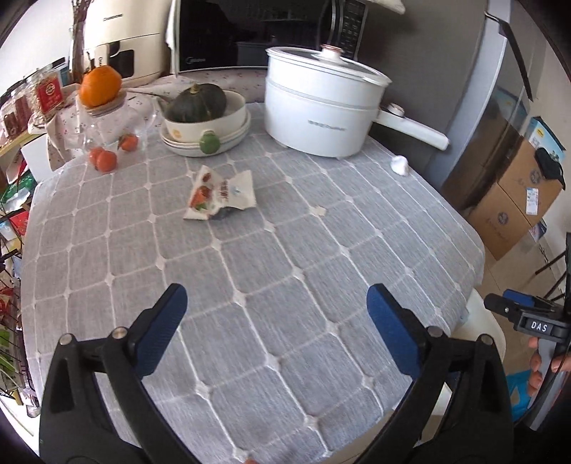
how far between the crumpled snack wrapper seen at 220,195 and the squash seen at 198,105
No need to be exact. about 17 centimeters
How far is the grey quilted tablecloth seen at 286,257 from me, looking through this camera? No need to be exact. about 25 centimeters
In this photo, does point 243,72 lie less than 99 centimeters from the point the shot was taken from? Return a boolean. true
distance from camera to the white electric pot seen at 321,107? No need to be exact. about 30 centimeters
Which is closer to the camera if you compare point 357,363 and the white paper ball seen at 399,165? point 357,363
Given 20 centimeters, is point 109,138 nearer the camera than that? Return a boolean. false
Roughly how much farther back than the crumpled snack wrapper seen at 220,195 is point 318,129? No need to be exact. about 7 centimeters
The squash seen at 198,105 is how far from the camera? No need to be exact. about 30 centimeters
